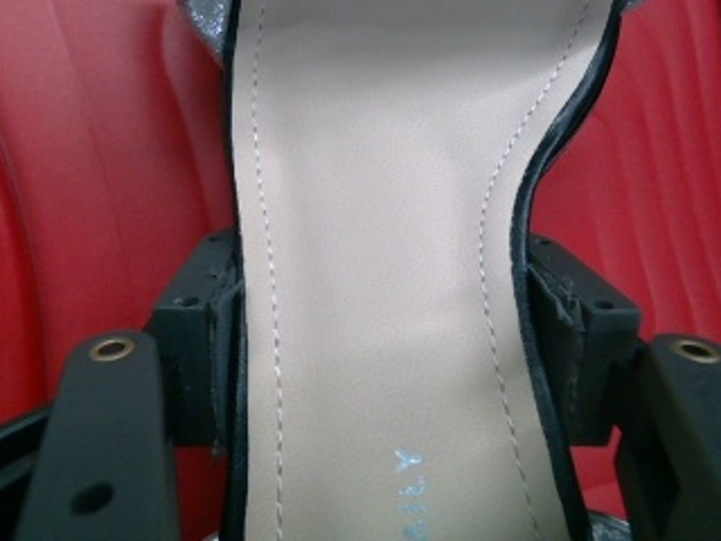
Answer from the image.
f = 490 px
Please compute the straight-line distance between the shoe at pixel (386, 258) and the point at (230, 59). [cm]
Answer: Approximately 4.5 cm.
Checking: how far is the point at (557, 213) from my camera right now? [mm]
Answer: Approximately 152 mm.
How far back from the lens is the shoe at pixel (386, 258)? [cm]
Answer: Approximately 8.5 cm.
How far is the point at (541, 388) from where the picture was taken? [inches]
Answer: Approximately 3.1 in.
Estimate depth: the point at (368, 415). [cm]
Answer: Approximately 7.9 cm.
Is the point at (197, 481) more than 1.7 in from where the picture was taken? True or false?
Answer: True.
